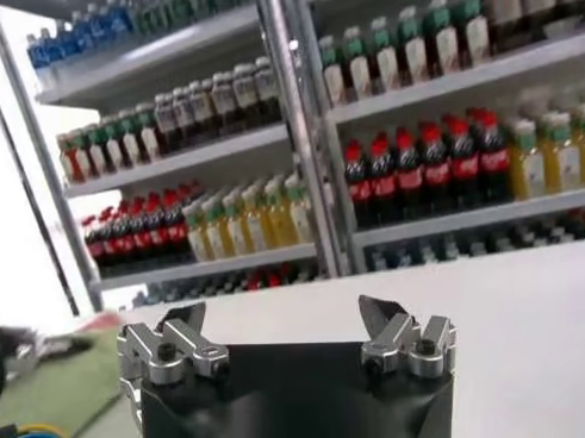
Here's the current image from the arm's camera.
Query: What's the distance from my viewpoint to pixel column 510, row 98?
Result: Looks like 4.2 feet.
Query: Which is closer: pixel column 170, row 257, pixel column 334, row 98?
Result: Pixel column 334, row 98 is closer to the camera.
Query: what is distance of pixel column 562, row 107 to the camera
Result: The depth is 3.6 feet.
Query: What's the camera depth reading for pixel column 82, row 282?
Result: Looks like 7.3 feet.
Query: how far apart pixel column 510, row 98 and pixel column 170, row 257
Result: Approximately 4.0 feet.
Query: Along the viewing direction, how far away is pixel column 548, row 241?
Result: Around 3.6 feet.
Query: Estimate the camera's range to pixel column 178, row 127.
Result: Roughly 4.1 feet from the viewpoint.
Query: Any idea how far pixel column 82, row 282 is from pixel column 178, row 127?
Result: 4.8 feet
